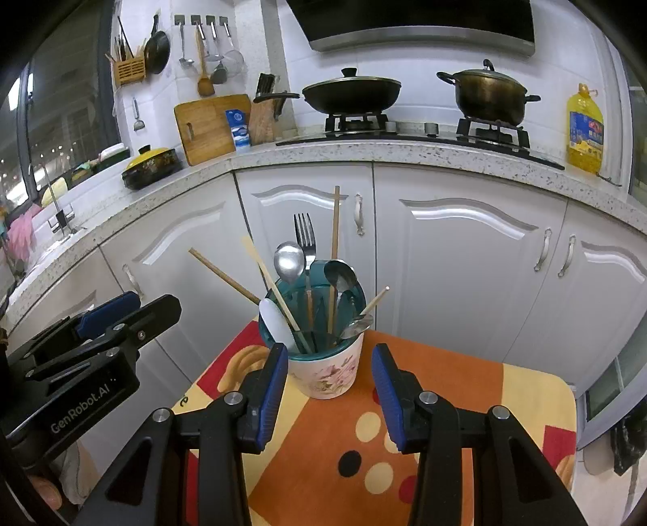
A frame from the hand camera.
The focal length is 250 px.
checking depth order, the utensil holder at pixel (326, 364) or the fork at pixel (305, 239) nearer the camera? It's the utensil holder.
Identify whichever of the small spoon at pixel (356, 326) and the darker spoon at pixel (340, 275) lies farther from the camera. It's the darker spoon.
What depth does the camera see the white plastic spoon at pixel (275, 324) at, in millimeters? 236 mm, roughly.
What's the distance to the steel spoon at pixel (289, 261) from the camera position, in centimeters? Depth: 30 cm.
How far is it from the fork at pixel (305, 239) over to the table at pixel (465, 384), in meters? About 0.29 m.
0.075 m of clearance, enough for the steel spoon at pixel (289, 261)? yes
